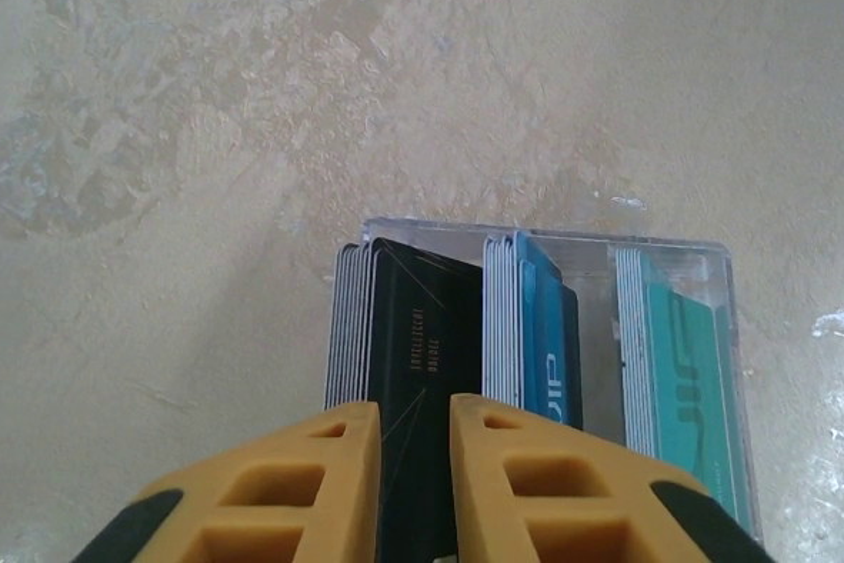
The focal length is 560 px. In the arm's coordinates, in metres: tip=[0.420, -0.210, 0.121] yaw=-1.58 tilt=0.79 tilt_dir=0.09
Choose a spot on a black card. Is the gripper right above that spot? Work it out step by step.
Black card: pixel (426, 333)
Spot straight below the gripper: (424, 417)
Offset right in the image ~ 0.000 m
Offset up in the image ~ 0.019 m
Image right, in the arm's axes = (cos(yaw), sin(yaw)) = (cos(-1.58), sin(-1.58)) = (-0.009, -1.000)
Image up, in the arm's axes = (-sin(yaw), cos(yaw)) = (1.000, -0.009)
Move = offset right * image right + offset up * image up = 0.000 * (-0.009, -1.000) + 0.019 * (1.000, -0.009) = (0.019, 0.000) m
New position = tip + move = (0.420, -0.210) + (0.019, 0.000) = (0.439, -0.210) m
Length of the move = sqrt(0.019**2 + 0.000**2) = 0.019 m
Lined up (within 0.02 m)? 0.019 < 0.02, so yes
